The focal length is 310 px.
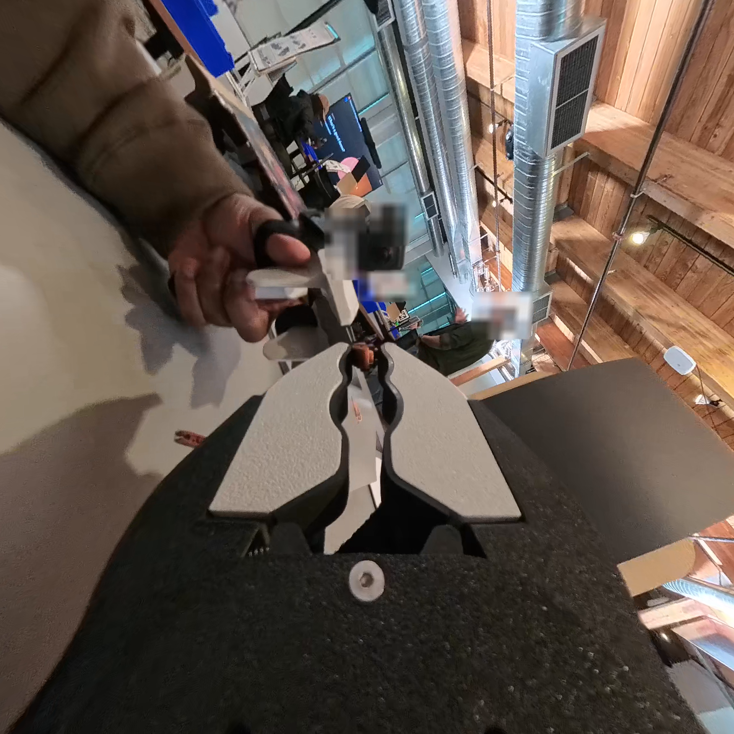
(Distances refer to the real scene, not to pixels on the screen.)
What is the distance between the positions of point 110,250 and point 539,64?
3062 mm

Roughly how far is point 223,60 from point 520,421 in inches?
71.45

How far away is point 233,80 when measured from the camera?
169.3cm

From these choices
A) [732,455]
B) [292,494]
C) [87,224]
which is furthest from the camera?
[732,455]

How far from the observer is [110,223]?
226mm

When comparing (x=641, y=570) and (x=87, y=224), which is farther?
(x=641, y=570)

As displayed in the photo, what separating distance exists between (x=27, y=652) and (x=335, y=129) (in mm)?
5985

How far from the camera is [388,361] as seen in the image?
0.114 meters

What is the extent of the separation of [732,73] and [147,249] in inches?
133.86

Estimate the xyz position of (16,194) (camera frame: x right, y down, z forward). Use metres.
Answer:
(-0.195, -0.096, 0.171)

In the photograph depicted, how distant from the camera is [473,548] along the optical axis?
0.200ft

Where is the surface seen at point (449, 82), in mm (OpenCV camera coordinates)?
(1054, -3658, 3957)

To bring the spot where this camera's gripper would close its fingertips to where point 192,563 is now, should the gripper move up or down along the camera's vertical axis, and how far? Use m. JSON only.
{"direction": "down", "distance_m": 0.044}

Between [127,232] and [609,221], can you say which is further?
[609,221]

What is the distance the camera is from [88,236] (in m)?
0.203

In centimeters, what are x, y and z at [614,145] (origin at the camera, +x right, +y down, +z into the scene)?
(202.2, -181.0, 252.0)

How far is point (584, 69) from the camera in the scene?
2.078 meters

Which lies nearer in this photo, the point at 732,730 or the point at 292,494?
the point at 292,494

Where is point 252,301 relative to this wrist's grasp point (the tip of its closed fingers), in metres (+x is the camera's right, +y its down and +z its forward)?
(-0.080, -0.037, 0.073)

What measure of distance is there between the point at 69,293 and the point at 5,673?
0.166 m

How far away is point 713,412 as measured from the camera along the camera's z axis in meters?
3.249

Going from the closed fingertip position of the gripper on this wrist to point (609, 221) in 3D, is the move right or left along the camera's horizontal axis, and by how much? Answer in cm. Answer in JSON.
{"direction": "right", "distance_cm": 264.0}

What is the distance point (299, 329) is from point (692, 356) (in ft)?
12.792

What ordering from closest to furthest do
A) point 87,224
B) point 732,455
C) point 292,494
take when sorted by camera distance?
1. point 292,494
2. point 87,224
3. point 732,455

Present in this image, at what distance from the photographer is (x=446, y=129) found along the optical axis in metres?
4.528

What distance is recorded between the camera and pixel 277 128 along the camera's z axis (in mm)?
3639

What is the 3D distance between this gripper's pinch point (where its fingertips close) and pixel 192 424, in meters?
0.142
